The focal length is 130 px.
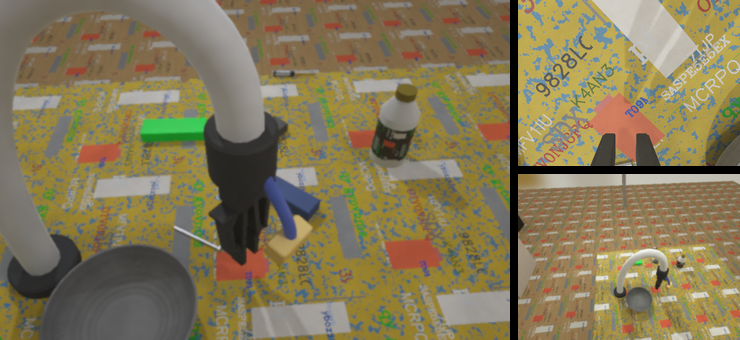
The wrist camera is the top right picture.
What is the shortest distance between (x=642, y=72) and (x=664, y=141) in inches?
3.01

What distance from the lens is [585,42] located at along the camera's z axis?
4.31 inches

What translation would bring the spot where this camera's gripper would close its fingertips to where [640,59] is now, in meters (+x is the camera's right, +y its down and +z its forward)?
(0.012, -0.066, 0.022)

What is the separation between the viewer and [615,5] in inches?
4.11

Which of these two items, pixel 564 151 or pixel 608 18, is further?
pixel 564 151

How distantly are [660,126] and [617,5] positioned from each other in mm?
118

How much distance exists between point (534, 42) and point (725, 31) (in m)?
0.166

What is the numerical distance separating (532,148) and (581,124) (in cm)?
5.7

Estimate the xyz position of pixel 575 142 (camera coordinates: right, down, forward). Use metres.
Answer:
(-0.054, 0.061, 0.128)

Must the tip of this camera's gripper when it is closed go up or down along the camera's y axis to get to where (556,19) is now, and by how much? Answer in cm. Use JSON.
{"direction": "up", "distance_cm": 9.8}

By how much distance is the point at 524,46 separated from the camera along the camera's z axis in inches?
4.27

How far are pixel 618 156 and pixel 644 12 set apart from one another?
0.142 metres

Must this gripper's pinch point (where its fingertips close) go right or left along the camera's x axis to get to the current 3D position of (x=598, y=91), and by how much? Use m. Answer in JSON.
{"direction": "left", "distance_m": 0.026}

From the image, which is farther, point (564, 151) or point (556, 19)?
point (564, 151)

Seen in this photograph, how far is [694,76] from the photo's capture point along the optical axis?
0.389 ft

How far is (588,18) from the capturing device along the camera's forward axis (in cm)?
10.6

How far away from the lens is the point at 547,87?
11.6 cm

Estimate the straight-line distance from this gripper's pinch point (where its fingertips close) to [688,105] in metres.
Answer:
0.073

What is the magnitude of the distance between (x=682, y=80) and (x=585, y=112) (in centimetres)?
9.8

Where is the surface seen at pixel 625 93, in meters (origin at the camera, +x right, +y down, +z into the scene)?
(-0.003, 0.010, 0.120)

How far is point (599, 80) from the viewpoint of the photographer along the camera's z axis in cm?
11.6

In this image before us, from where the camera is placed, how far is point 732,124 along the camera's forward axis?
0.427 ft

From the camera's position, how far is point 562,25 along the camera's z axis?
0.348ft

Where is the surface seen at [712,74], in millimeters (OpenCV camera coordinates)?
(79, -8, 119)
